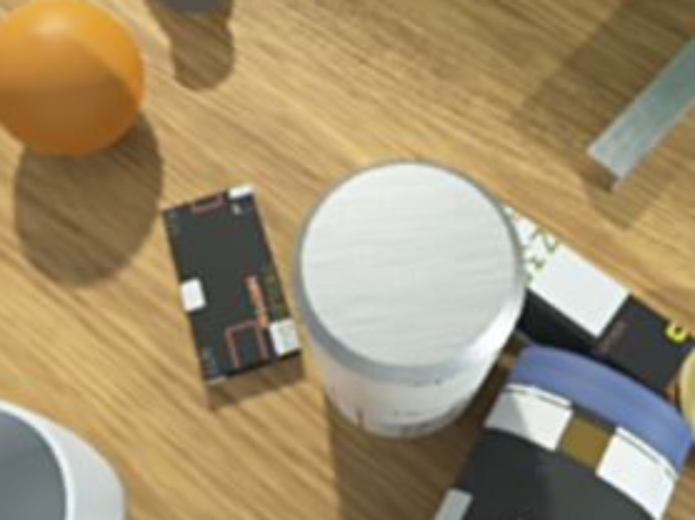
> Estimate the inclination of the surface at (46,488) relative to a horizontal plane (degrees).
0 deg
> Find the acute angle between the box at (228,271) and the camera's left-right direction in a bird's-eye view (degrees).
72 deg
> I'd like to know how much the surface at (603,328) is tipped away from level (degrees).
0 deg
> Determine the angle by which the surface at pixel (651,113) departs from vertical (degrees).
89 deg
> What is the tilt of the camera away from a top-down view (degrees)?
19 deg
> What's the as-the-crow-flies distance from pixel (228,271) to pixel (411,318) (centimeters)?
14 cm
